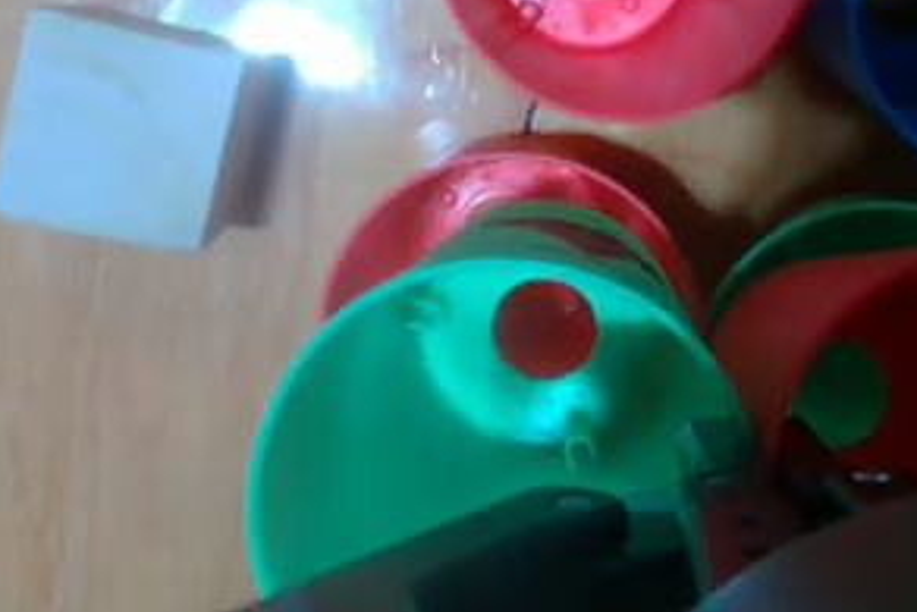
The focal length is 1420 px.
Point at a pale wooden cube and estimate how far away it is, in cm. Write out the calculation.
Pixel: (130, 120)
Edge pixels: (104, 236), (154, 22)
Apparent size = sqrt((154 - 104)^2 + (236 - 22)^2) = 220 px
Real size: about 4.9 cm
Distance from the camera = focal length * real size / apparent size = 1420 * 4.9 / 220 = 31.6 cm
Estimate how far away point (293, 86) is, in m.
0.368
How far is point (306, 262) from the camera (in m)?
0.372
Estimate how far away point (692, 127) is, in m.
0.370
